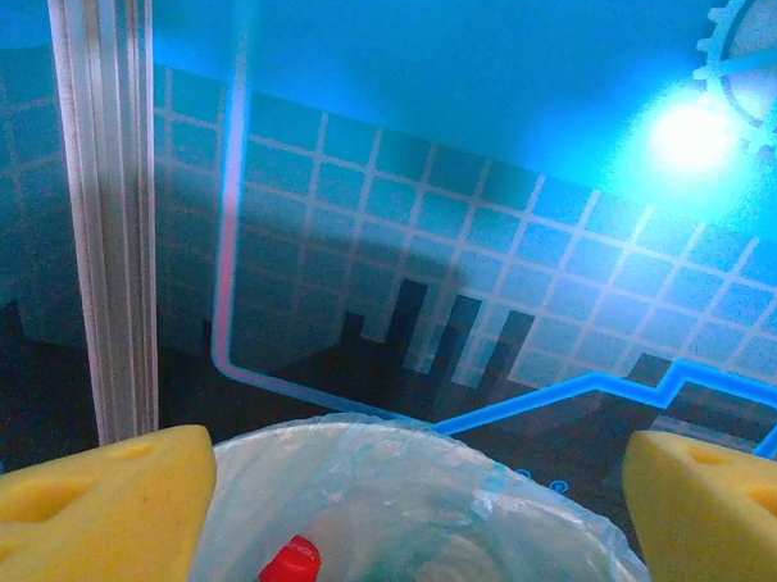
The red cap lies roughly 8.5 in from the fingertips.
